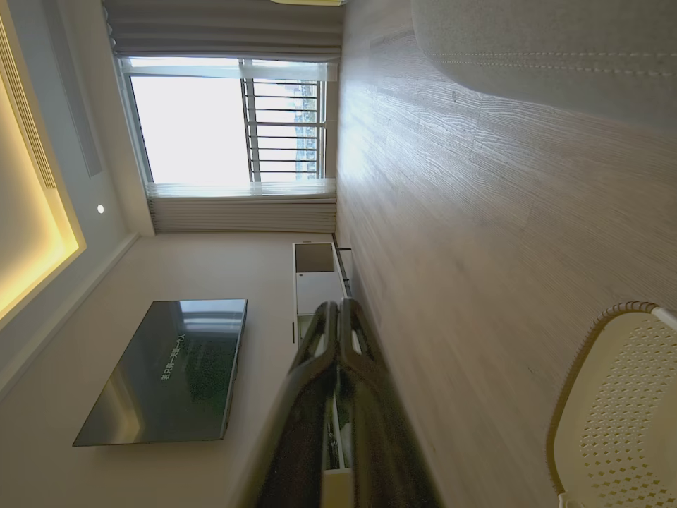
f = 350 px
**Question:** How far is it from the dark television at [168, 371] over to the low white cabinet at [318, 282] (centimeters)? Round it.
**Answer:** approx. 105 cm

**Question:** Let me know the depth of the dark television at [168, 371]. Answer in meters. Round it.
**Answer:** approx. 2.08 m

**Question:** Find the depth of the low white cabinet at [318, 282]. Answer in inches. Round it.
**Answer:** approx. 92 in

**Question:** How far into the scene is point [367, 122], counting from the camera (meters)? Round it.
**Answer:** approx. 2.19 m

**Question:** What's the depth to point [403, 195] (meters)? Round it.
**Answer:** approx. 1.54 m

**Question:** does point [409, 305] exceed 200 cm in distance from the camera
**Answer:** no

